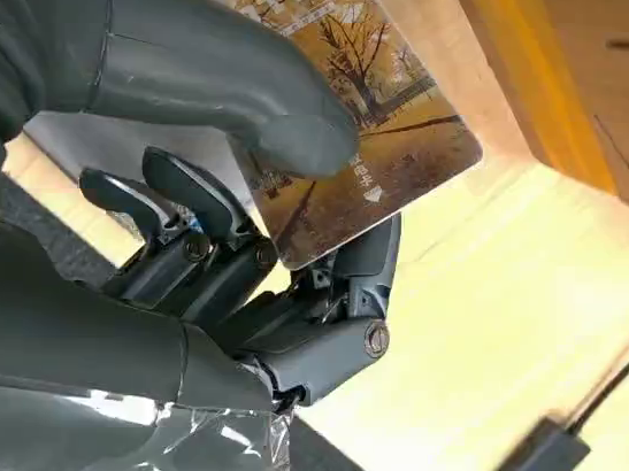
**If I'm looking through this camera, how far away is pixel x=495, y=52?
a) 8.6 inches
b) 1.6 inches
c) 5.0 inches
d) 2.8 inches**
a) 8.6 inches

**distance camera pixel x=484, y=342
a) 12.0 inches
b) 19.4 inches
c) 50.4 inches
d) 31.3 inches**
a) 12.0 inches

**Q: distance between pixel x=580, y=454 and pixel x=495, y=52?
a) 3.4 inches
b) 6.3 inches
c) 1.8 inches
d) 11.9 inches**
d) 11.9 inches

